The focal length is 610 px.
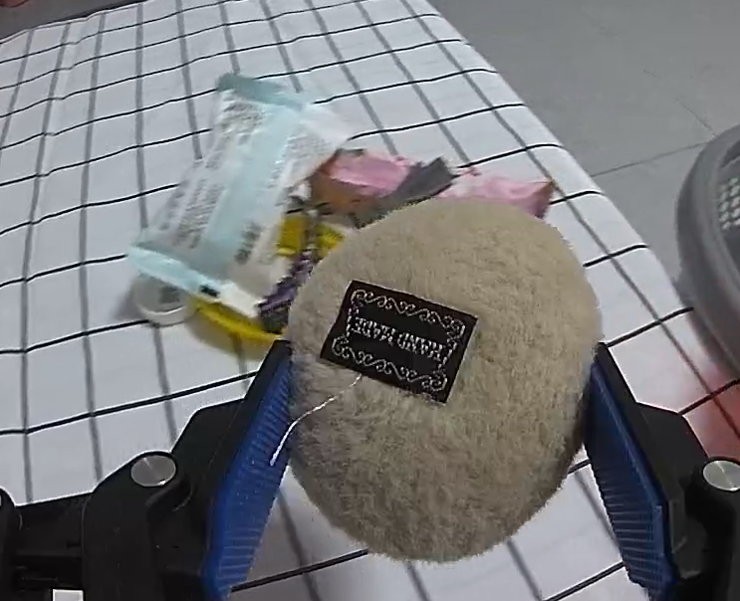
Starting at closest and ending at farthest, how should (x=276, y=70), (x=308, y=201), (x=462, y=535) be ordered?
1. (x=462, y=535)
2. (x=308, y=201)
3. (x=276, y=70)

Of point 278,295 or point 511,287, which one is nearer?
point 511,287

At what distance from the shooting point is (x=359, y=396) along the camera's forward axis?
104mm

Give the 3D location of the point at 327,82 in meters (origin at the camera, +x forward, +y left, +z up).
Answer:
(0.408, 0.032, 0.152)

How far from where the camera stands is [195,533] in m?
0.073

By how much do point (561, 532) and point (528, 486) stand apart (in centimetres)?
14.4

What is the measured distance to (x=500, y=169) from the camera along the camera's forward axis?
1.138ft

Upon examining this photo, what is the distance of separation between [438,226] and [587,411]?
0.044 metres

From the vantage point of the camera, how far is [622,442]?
8.6 cm

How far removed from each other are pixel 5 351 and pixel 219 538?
27.1 cm

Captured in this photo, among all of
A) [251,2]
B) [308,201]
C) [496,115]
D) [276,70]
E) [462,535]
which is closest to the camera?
[462,535]

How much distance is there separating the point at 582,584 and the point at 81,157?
1.242ft

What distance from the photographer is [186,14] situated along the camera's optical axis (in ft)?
1.585

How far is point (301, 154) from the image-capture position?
27.9cm

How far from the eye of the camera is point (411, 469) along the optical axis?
0.330ft

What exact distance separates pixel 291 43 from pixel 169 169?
160 millimetres

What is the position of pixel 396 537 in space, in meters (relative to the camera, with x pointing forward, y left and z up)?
(0.104, -0.004, -0.043)

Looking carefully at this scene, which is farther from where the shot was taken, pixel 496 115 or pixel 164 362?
pixel 496 115

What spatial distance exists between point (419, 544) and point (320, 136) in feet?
0.742

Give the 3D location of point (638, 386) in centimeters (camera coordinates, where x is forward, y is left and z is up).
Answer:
(25.7, -12.0, -4.2)

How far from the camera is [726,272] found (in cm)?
25.9

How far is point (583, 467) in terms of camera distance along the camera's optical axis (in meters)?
0.239
